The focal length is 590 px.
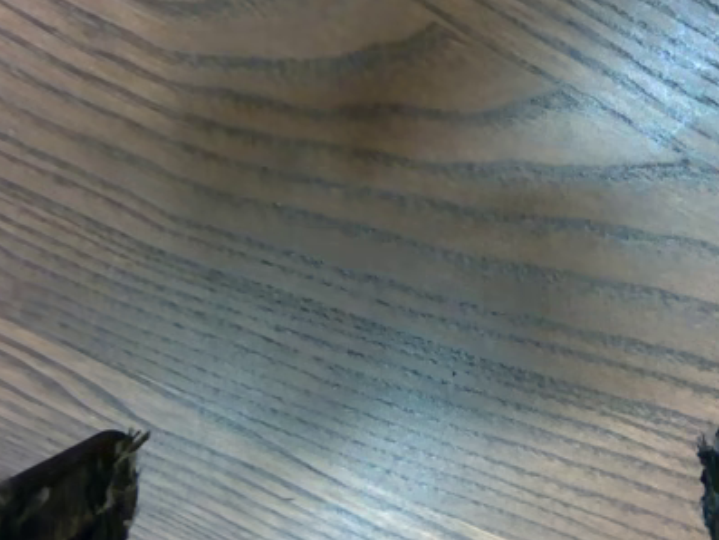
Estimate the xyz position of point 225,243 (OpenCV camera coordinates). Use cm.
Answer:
(-3.4, -0.7, 15.5)

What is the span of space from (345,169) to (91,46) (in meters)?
0.065

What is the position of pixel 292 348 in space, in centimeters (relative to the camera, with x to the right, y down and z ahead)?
(-1.8, 2.1, 16.3)

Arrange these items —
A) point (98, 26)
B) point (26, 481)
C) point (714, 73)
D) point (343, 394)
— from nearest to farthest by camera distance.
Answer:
point (26, 481) → point (714, 73) → point (98, 26) → point (343, 394)

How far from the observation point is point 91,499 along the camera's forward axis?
8.9 centimetres

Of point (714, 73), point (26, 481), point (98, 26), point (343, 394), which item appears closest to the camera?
point (26, 481)

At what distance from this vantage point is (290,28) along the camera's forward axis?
0.134 meters

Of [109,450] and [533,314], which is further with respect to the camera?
[533,314]

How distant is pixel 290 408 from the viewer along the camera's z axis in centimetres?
17.0

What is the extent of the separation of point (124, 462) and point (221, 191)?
7.3 centimetres

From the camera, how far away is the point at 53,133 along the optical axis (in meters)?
0.153

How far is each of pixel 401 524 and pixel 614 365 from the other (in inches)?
3.17

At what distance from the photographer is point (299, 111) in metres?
0.140

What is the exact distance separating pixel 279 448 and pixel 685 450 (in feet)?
0.375

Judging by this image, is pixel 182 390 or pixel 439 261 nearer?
pixel 439 261

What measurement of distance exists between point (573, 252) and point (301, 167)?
0.227ft

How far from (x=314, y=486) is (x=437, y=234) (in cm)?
8.7

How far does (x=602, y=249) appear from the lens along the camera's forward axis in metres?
0.138

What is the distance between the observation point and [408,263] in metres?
0.148

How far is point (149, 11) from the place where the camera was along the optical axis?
0.138 m

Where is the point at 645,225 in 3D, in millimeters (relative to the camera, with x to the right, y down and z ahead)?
(68, -11, 134)

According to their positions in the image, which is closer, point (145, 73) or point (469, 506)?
point (145, 73)

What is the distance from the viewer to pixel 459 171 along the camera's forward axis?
0.452ft
